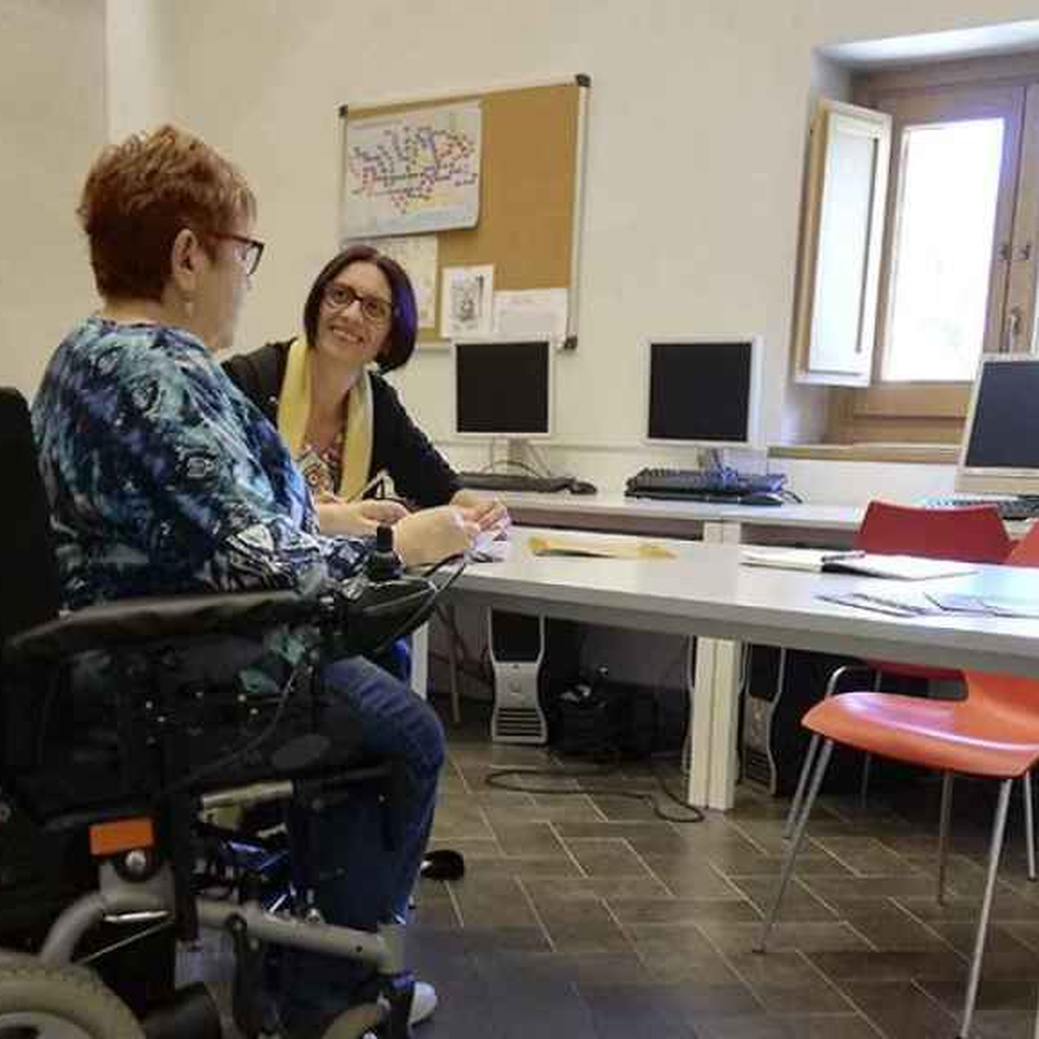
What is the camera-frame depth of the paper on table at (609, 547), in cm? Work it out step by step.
Edge pixels: (527, 544), (672, 551)
Physical span parallel to the image plane: about 24.7 cm
Span in the image = sqrt((672 - 527)^2 + (551 - 544)^2) = 145 px
Focal length: about 1090 px
Distance from the camera = focal length * physical span / span in the image = 1090 * 24.7 / 145 = 185.7 cm
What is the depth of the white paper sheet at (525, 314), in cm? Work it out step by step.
Edge pixels: (492, 314), (568, 314)
Physical span parallel to the image plane: about 27.3 cm
Span in the image = 568 - 492 = 76 px
Distance from the camera = focal length * physical span / span in the image = 1090 * 27.3 / 76 = 391.5 cm
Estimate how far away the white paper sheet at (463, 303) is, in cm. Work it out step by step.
Edge pixels: (466, 266), (466, 339)
Physical span parallel to the image plane: about 27.2 cm
Span in the image = 339 - 266 = 73 px
Distance from the camera = focal length * physical span / span in the image = 1090 * 27.2 / 73 = 406.1 cm
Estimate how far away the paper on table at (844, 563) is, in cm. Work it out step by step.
Edge pixels: (740, 553), (972, 572)
Physical span parallel to the image plane: about 35.8 cm
Span in the image = sqrt((972 - 740)^2 + (572 - 553)^2) = 233 px
Distance from the camera = focal length * physical span / span in the image = 1090 * 35.8 / 233 = 167.5 cm
